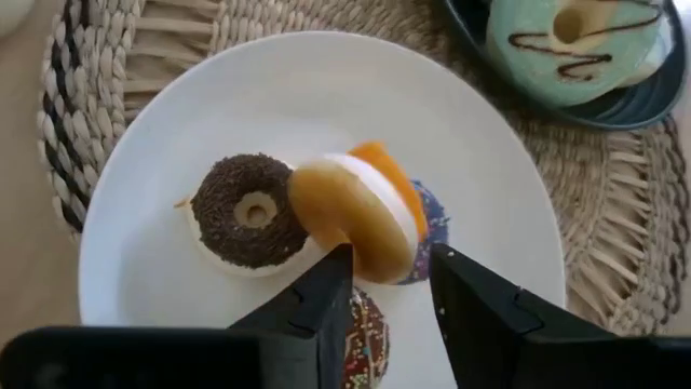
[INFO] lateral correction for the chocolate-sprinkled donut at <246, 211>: Left.
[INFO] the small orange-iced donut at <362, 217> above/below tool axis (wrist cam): Up by 1.4 centimetres.
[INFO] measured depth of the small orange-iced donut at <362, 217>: 10.5 centimetres.
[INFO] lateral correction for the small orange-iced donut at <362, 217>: Left by 0.6 centimetres.
